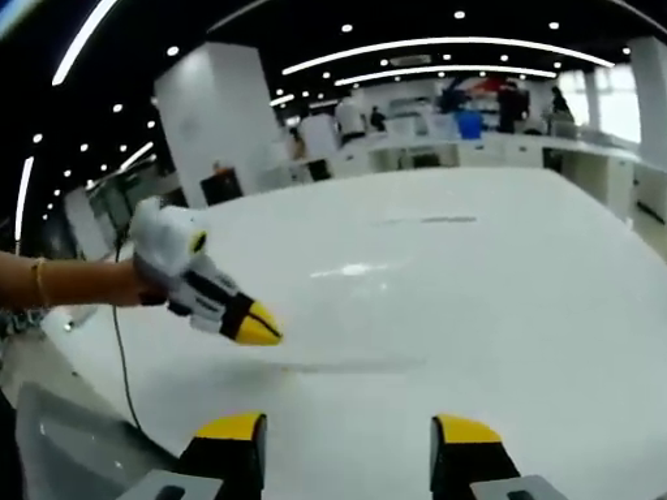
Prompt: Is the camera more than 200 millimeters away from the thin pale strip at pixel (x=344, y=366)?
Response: Yes

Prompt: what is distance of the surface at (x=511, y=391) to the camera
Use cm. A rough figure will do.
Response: Seen from the camera, the surface at (x=511, y=391) lies at a depth of 20 centimeters.

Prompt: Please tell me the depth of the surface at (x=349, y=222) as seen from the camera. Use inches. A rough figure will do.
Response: The depth of the surface at (x=349, y=222) is 27 inches.

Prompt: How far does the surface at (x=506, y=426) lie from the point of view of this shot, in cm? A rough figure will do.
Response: Relative to the camera, the surface at (x=506, y=426) sits at a depth of 17 centimeters.

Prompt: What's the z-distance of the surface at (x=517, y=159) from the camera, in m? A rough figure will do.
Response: Seen from the camera, the surface at (x=517, y=159) lies at a depth of 1.90 meters.

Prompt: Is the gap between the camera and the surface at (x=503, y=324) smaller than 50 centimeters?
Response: Yes

